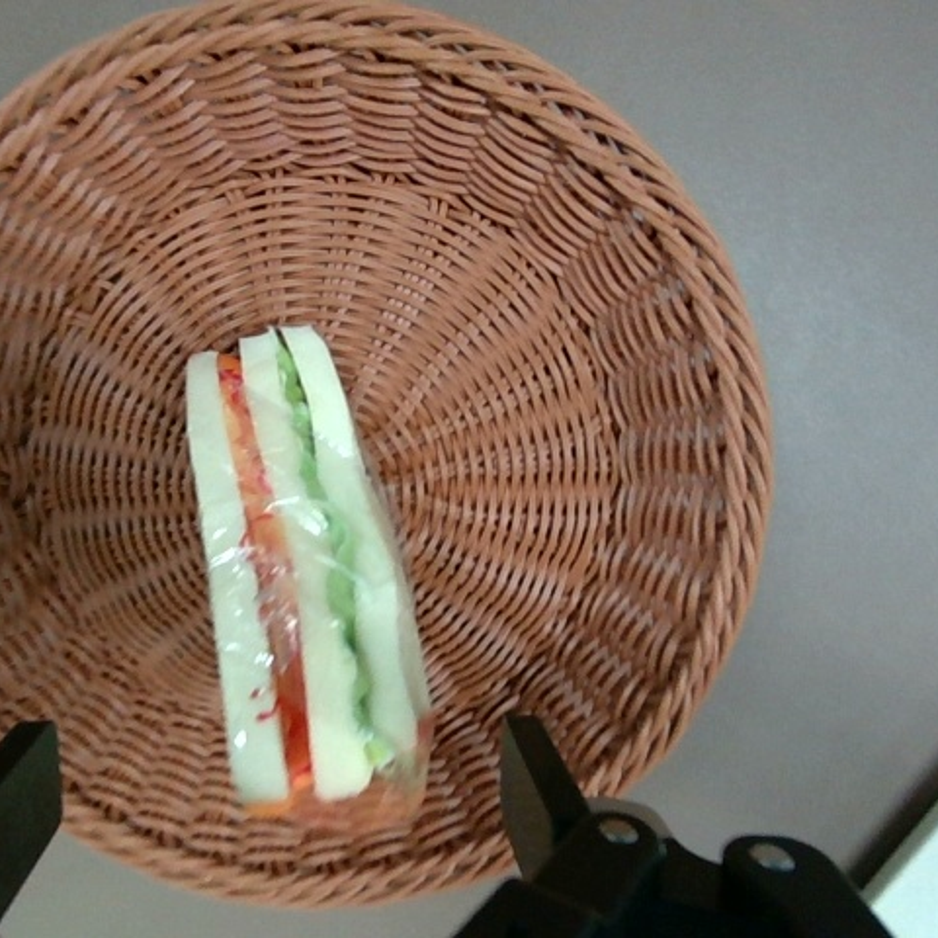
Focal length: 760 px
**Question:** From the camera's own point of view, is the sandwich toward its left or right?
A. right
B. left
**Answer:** B. left

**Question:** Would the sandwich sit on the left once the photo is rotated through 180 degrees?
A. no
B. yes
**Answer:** A. no

